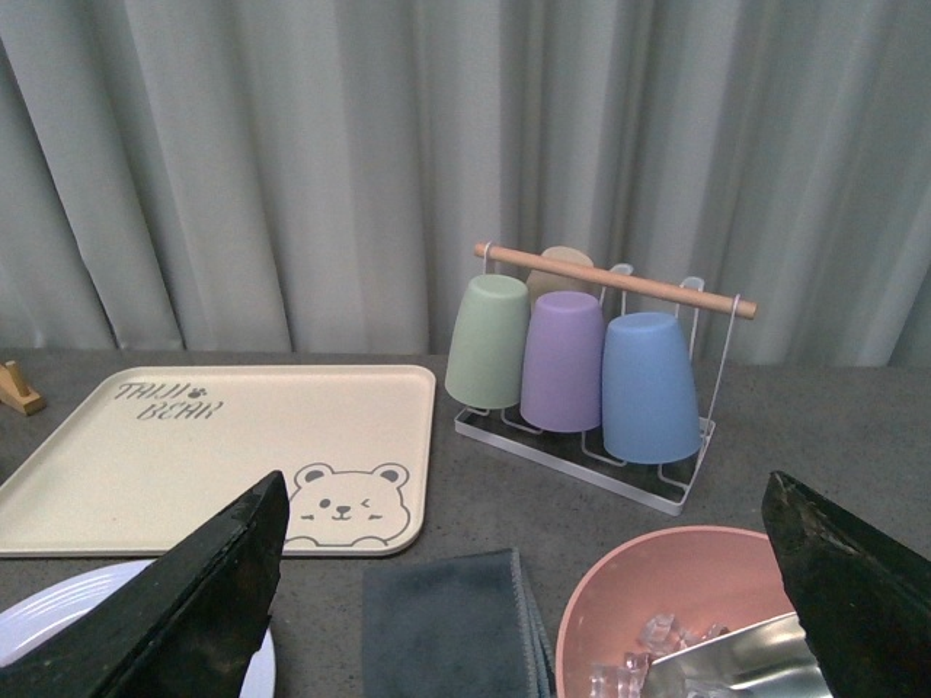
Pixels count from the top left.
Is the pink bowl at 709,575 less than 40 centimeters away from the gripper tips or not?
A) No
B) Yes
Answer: B
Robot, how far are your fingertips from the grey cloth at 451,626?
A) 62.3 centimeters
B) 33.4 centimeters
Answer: B
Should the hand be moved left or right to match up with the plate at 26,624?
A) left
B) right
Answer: A
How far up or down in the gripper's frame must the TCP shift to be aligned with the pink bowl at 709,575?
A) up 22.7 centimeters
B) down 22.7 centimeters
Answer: B
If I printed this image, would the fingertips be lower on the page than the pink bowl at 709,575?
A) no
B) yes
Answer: A
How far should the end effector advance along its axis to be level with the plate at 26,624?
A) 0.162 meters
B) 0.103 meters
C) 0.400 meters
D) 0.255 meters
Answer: A
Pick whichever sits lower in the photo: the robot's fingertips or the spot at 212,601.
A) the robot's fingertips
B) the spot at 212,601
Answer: B
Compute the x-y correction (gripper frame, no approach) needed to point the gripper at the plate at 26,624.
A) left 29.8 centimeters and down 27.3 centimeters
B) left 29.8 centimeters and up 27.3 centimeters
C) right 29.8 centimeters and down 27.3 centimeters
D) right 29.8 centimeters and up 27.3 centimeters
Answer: A
